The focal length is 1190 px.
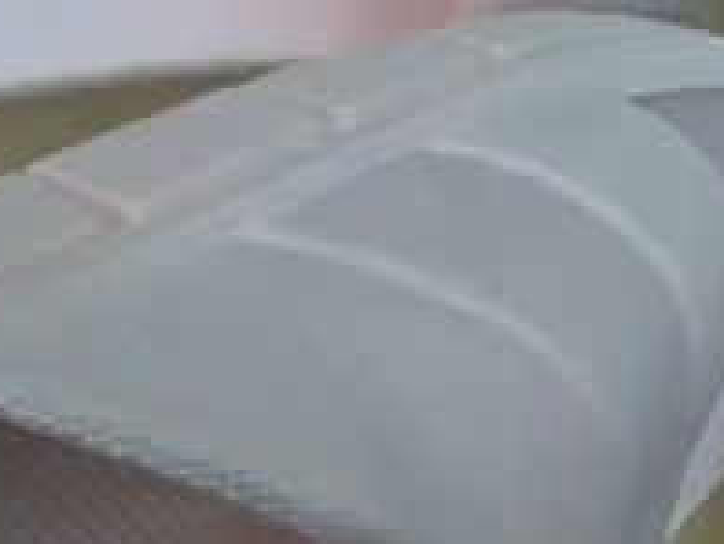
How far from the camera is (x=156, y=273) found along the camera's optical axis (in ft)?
0.314

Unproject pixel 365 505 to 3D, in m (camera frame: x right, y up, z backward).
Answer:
(0.000, -0.016, -0.078)

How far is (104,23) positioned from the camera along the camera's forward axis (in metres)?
0.262

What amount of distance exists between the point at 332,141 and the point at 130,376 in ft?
0.125

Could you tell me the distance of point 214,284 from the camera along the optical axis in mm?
95

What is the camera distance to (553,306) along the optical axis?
103 mm

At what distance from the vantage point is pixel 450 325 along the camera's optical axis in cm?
9.6

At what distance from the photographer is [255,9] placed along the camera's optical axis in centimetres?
26.8

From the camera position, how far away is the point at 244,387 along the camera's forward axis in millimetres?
85

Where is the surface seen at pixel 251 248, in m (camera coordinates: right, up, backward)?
(-0.009, 0.002, -0.100)

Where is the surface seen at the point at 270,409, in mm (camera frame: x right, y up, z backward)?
(-6, -10, -83)

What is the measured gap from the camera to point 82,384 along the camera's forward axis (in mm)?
84

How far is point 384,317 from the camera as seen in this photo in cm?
9.5
